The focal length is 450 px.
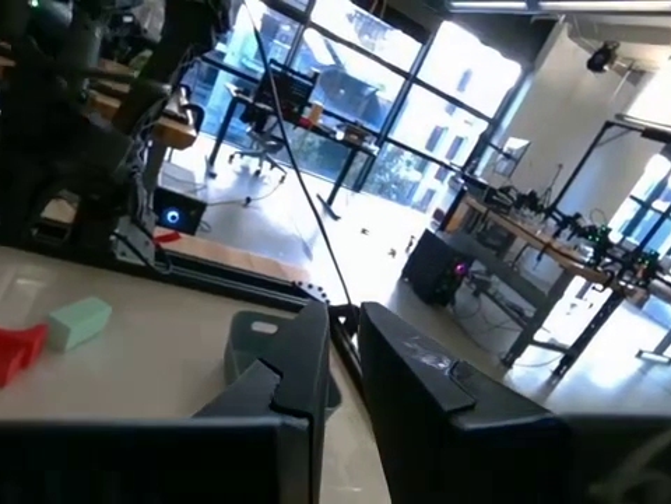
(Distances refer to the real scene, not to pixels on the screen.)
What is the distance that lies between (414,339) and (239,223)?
10.882 ft

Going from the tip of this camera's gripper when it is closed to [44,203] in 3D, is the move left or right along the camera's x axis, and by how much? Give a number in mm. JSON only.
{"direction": "left", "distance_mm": 271}

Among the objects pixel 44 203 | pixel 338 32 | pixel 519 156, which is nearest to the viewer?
pixel 44 203

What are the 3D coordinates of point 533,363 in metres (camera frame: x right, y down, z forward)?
(1.394, 0.785, 3.281)

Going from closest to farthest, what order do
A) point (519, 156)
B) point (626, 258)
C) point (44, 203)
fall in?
point (44, 203) → point (626, 258) → point (519, 156)

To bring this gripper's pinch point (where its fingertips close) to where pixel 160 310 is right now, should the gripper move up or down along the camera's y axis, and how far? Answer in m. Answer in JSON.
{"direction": "down", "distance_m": 0.055}

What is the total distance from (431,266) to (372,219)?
1.436 m

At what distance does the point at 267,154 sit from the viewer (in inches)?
181.32

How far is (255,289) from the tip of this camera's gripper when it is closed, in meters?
0.596

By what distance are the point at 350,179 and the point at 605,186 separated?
7.876ft

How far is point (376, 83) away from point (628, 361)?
3.505 metres

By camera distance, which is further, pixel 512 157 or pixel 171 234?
pixel 512 157

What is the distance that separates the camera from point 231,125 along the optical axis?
441.6 centimetres

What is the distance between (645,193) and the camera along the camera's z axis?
4.458m

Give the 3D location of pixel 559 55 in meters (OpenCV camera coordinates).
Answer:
(2.245, -1.972, 4.628)

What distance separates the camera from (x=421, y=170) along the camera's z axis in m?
5.083

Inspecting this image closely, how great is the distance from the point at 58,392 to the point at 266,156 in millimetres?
4386

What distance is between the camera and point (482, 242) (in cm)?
383.0

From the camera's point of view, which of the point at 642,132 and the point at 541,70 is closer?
the point at 642,132

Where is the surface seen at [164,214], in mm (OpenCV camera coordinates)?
(-729, -158, 1890)

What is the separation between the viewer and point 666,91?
4.603 metres

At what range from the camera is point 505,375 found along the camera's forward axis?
2.920 metres

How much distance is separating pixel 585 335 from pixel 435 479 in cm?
364.3

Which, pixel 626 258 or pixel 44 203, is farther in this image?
pixel 626 258

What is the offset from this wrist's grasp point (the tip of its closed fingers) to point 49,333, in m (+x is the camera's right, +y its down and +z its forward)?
(-0.285, 0.063, 0.319)

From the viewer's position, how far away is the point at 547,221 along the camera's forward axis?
369.6 centimetres

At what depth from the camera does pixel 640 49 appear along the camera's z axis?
175.82 inches
